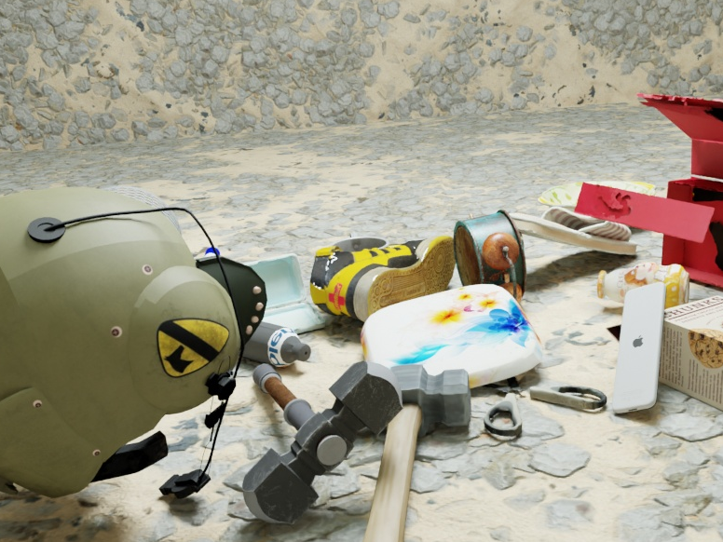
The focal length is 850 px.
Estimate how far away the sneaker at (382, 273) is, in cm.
112.0
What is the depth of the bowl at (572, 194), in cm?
145.3
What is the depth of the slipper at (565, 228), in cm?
122.0
